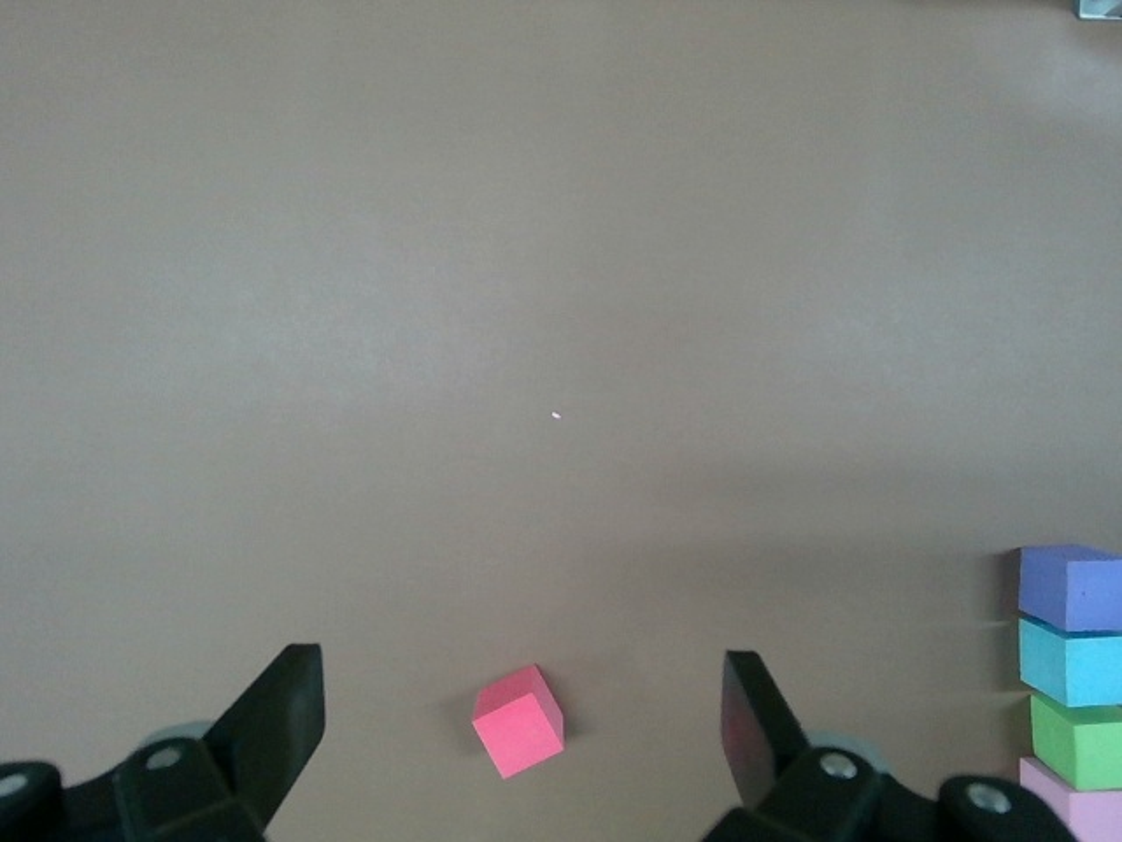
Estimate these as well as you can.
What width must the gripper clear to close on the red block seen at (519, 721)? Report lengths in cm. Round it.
approximately 8 cm
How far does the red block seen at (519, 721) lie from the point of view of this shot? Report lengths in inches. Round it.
approximately 23 in
